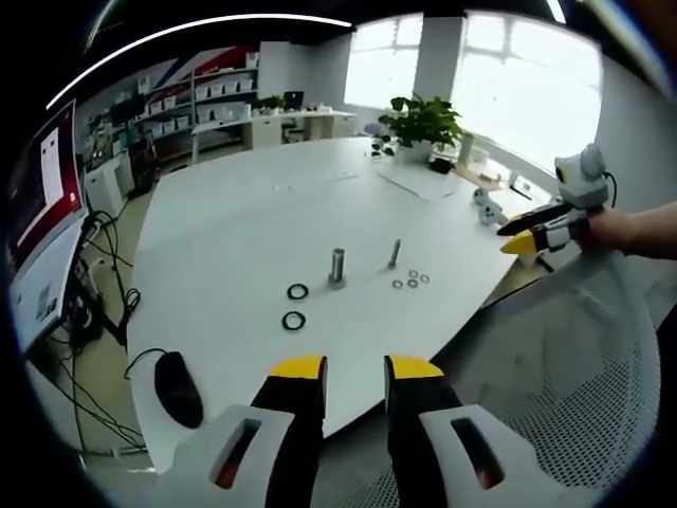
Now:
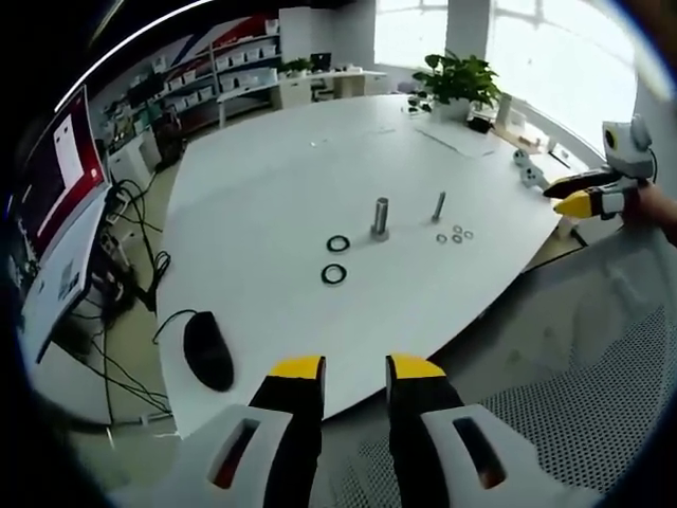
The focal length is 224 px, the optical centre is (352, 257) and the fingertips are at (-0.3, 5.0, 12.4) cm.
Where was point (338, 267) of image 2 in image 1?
[298, 314]
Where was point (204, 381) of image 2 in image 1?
[176, 418]
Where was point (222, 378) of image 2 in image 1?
[193, 416]
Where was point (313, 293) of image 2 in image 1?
[273, 339]
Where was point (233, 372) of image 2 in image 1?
[202, 410]
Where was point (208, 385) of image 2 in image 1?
[180, 422]
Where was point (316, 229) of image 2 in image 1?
[278, 276]
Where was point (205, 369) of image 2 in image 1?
[176, 407]
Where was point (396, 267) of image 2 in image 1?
[352, 313]
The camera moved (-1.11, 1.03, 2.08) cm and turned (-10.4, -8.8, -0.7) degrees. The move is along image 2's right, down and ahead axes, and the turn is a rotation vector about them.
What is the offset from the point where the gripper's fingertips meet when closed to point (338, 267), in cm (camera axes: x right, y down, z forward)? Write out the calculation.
In image 1: (298, 314)
Lens distortion: small
Corrected for the turn = (298, 314) rotated by (10.4, 8.8, 0.7) degrees = (334, 271)
Shift in x = 334 - 338 = -4 px, too small to triangulate
Depth ≈ 31.9 cm
Right of the camera = (x - centre x) · depth / focal length = (338 - 352) · 31.9 / 224 = -2.0 cm
Down from the camera = (y - centre y) · depth / focal length = (267 - 257) · 31.9 / 224 = 1.4 cm
Offset = (right, down, depth) - fingertips = (-2.0, 1.4, 31.9) - (-0.3, 5.0, 12.4) = (-1.7, -3.6, 19.5) cm
Would closing now pinch that exact spot? no
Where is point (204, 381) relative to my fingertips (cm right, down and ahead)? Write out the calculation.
In image 1: (176, 418)
Lens distortion: too large to triangulate
Depth ≈ 19.3 cm
Right of the camera ≈ -17.6 cm
Down from the camera ≈ 14.8 cm
Offset = (right, down, depth) - fingertips = (-17.6, 14.8, 19.3) - (-0.3, 5.0, 12.4) = (-17.3, 9.8, 6.9) cm
Would closing now pinch that exact spot? no
